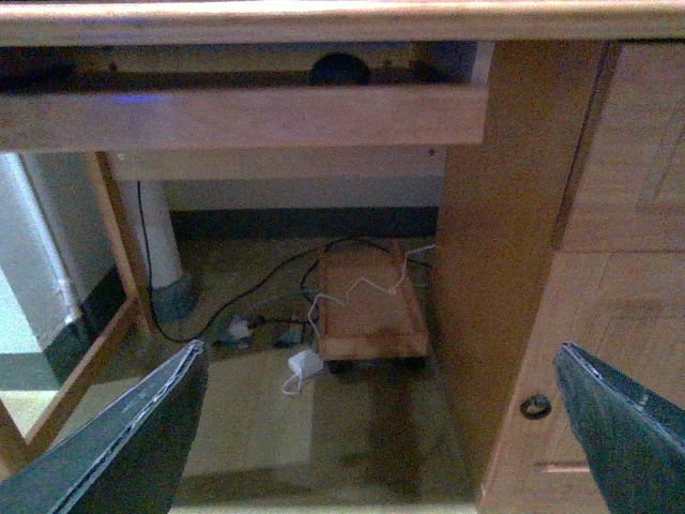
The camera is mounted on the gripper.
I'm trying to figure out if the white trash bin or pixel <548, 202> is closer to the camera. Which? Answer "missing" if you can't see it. missing
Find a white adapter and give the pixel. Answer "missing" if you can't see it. <306, 363>
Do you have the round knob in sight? Yes.
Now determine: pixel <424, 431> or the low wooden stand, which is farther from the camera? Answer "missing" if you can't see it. low wooden stand
